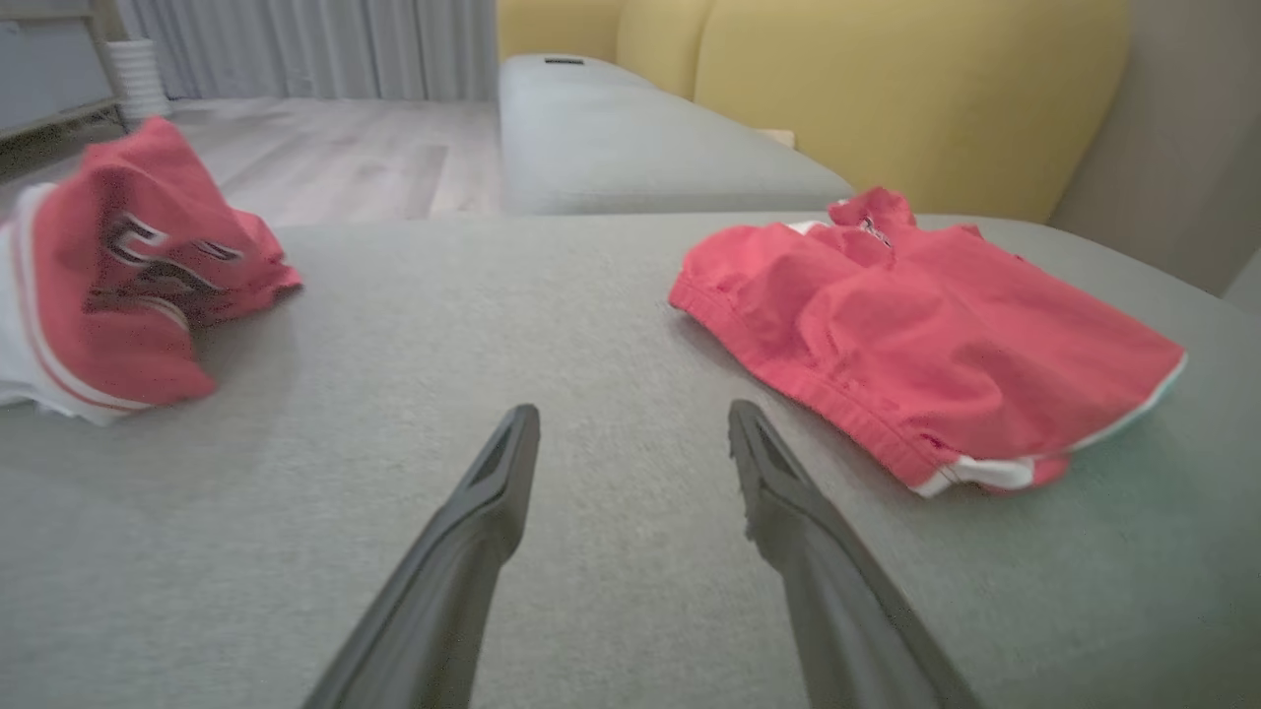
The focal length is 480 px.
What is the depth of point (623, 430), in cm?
23.7
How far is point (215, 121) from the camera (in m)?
2.45
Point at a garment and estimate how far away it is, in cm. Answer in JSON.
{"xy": [915, 326], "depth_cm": 24.2}
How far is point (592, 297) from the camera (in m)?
0.33
